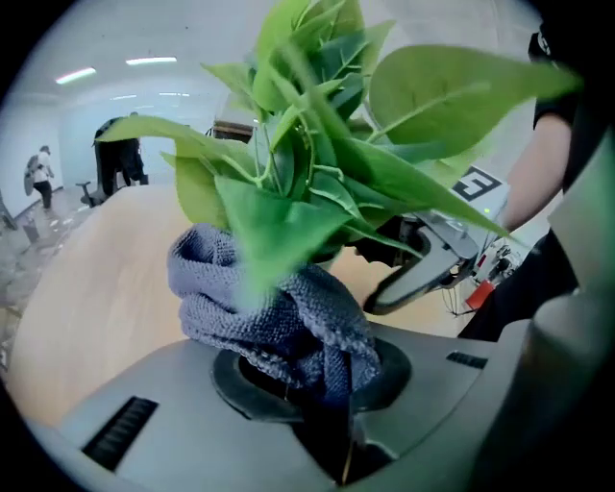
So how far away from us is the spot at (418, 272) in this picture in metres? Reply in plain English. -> Roughly 0.101 meters from the viewpoint.
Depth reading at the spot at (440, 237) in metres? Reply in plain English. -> 0.113 meters, roughly.
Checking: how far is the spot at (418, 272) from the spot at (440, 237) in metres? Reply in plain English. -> Close to 0.051 meters.
